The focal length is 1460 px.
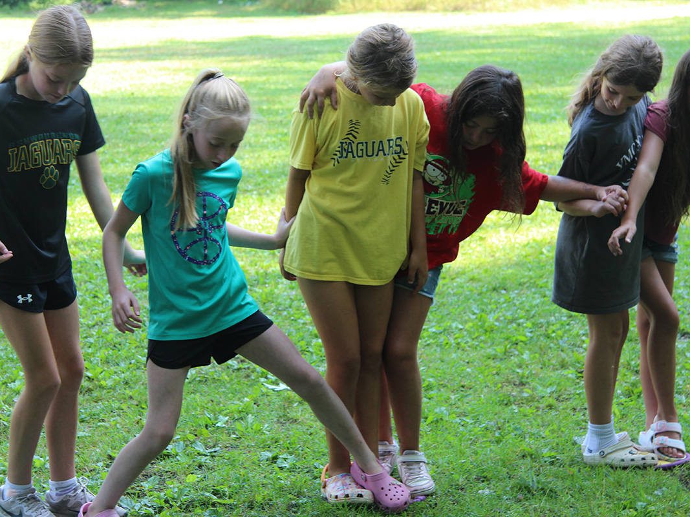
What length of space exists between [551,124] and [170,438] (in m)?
17.3

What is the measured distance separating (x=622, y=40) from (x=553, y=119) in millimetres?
16878

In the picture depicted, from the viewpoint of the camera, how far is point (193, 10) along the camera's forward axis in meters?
74.6

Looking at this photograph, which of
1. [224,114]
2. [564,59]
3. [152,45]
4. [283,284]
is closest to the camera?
[224,114]

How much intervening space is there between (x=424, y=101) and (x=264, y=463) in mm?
1921

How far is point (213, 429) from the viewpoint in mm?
7159

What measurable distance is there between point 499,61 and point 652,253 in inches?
1125

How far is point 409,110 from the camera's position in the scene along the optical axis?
17.4 feet

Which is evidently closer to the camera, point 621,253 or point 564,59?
point 621,253

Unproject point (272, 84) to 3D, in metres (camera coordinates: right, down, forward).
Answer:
(-1.49, -3.56, 30.00)

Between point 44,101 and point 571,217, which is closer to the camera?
point 44,101

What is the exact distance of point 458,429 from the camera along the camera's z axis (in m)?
7.14

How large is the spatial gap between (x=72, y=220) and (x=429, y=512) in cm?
898

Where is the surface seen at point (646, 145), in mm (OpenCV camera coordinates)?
(1202, -453, 5834)

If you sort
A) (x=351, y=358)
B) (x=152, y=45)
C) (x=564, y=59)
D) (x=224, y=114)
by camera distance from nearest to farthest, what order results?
1. (x=224, y=114)
2. (x=351, y=358)
3. (x=564, y=59)
4. (x=152, y=45)

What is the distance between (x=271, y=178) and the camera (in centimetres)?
1708

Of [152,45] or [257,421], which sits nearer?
[257,421]

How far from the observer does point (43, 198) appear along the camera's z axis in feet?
17.0

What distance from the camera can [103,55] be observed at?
40.0 meters

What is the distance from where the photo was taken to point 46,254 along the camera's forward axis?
5189 millimetres

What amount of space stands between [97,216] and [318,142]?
3.13ft

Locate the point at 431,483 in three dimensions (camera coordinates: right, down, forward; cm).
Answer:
(36, 92, 601)

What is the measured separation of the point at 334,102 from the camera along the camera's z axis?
513 cm
